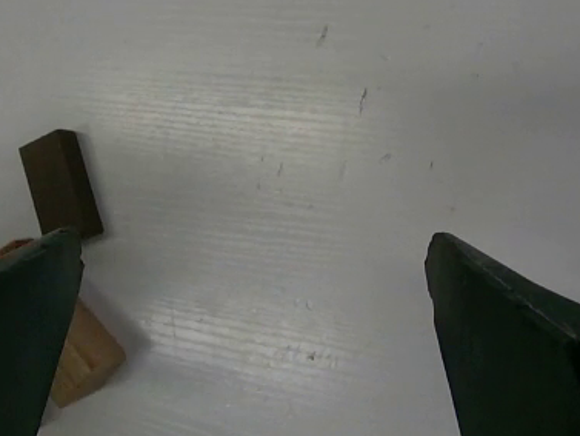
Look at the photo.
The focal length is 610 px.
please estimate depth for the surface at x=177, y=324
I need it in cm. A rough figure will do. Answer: The depth is 31 centimeters.
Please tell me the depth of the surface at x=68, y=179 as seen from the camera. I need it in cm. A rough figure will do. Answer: Estimated at 32 centimeters.
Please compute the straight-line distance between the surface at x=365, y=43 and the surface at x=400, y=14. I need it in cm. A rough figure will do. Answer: Close to 2 centimeters.
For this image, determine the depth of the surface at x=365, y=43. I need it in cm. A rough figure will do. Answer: About 27 centimeters.
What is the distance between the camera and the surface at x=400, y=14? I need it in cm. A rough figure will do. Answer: 27 centimeters, roughly.
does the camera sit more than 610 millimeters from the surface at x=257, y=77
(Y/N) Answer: N
